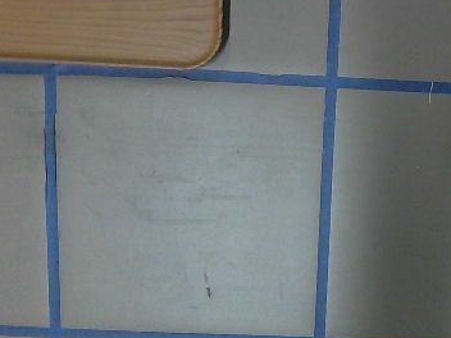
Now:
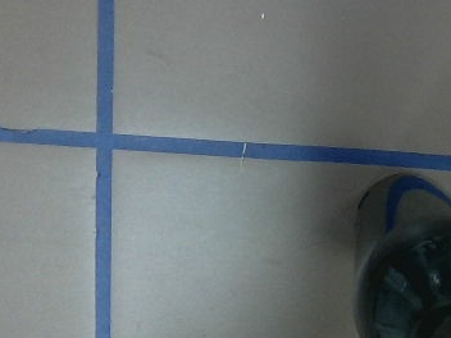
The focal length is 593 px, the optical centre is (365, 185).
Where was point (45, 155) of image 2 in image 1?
[288, 93]
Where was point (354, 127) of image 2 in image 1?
out of view
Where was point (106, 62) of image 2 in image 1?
[335, 24]
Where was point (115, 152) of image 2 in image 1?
[339, 91]
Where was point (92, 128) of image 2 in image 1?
[323, 73]
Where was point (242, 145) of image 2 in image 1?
[430, 83]
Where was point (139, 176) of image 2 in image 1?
[354, 107]
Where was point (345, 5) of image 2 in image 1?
out of view
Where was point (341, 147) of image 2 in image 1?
out of view
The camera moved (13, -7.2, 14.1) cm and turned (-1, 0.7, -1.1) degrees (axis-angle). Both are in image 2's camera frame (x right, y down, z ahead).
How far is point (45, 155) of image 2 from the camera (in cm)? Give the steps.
Same point in image 1: (288, 93)
Lens distortion: small
Corrected for the turn = (288, 93) rotated by (1, -0.7, 1.1) degrees = (282, 81)
Disparity in x = 282 − 45 = 237 px
Pixels from centre = 282 − 365 = -83 px
Depth = (focal length × move right − pixels from centre × move ahead) ÷ disparity = (593 × 13 − (-83) × 14.1) ÷ 237 = (7709 − (-1170.3)) ÷ 237 = 8879.3 ÷ 237 = 37.5 cm
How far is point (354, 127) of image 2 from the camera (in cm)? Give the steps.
Same point in image 1: out of view, so can't triangulate
Estimated depth ≈ 37.8 cm
